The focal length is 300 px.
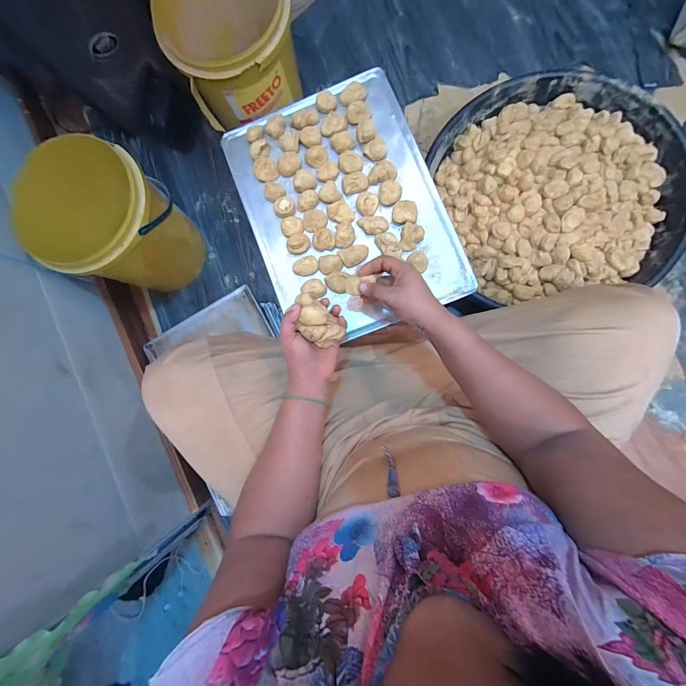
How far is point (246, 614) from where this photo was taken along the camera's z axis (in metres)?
0.228

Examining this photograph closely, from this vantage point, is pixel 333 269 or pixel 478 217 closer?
pixel 333 269

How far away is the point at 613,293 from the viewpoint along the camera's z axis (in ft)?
1.376

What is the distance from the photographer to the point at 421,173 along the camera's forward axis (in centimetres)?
53.2

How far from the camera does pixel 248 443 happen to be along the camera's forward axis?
423 mm

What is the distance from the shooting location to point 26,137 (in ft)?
2.833

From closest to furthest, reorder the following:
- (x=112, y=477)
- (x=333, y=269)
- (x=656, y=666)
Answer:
(x=656, y=666) < (x=333, y=269) < (x=112, y=477)

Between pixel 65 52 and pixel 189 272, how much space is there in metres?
0.515

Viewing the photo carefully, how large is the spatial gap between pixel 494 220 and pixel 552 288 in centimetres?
20.0

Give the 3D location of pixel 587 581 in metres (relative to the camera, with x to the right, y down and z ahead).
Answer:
(0.161, 0.157, 0.200)

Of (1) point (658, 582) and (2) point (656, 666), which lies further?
(1) point (658, 582)

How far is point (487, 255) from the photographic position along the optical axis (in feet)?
2.261

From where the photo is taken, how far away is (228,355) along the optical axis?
49.2 centimetres

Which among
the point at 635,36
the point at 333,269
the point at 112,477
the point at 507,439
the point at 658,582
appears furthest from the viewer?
the point at 635,36

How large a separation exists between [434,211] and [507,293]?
0.292 metres

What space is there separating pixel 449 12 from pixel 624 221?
2.495ft

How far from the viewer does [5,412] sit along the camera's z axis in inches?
19.79

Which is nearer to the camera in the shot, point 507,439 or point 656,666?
point 656,666

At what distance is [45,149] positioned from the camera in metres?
0.625

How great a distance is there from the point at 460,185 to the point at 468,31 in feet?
1.717

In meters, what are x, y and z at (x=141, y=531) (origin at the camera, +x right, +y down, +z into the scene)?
(-0.428, 0.400, 0.642)

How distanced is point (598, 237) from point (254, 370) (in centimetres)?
76.5

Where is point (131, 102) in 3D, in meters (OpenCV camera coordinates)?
(-0.565, -0.641, 0.807)
